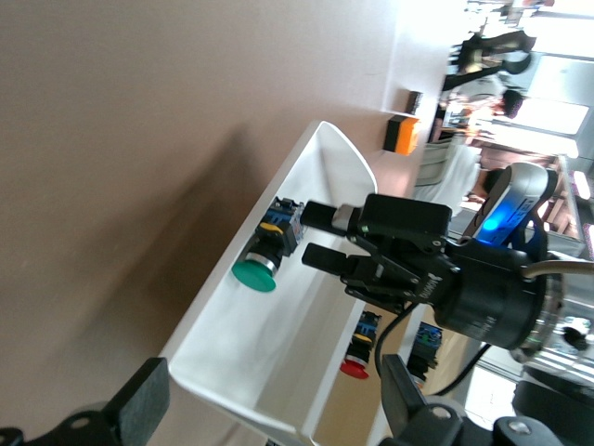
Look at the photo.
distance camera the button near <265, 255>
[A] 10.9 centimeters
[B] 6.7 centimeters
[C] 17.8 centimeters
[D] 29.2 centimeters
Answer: D
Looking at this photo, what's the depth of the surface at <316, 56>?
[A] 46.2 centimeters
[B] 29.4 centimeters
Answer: A
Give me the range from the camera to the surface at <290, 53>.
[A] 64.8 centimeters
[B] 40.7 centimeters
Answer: B
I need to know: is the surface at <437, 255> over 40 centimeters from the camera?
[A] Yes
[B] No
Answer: B
